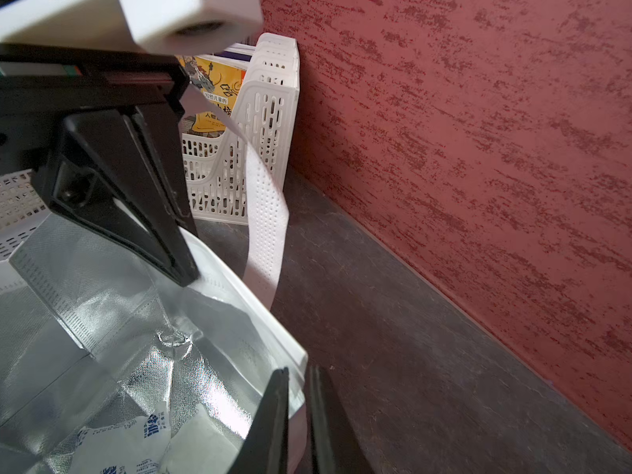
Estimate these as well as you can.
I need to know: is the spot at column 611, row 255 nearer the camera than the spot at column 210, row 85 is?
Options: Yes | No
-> Yes
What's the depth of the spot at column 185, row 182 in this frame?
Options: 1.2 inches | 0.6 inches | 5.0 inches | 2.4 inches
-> 5.0 inches
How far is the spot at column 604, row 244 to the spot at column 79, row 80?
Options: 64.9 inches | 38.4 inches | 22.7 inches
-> 22.7 inches
